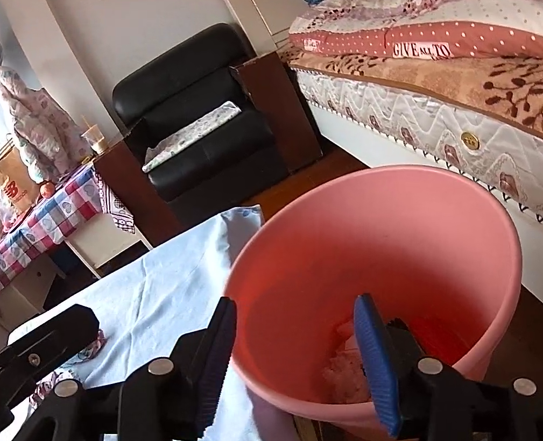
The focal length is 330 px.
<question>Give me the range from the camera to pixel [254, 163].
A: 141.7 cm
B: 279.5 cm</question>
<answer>A</answer>
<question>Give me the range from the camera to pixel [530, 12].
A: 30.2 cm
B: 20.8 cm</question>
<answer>A</answer>
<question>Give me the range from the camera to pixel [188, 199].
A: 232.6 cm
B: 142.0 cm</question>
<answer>B</answer>
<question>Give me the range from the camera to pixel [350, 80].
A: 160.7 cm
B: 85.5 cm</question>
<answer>B</answer>
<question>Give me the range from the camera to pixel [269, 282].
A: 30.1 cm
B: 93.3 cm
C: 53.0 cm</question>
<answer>A</answer>
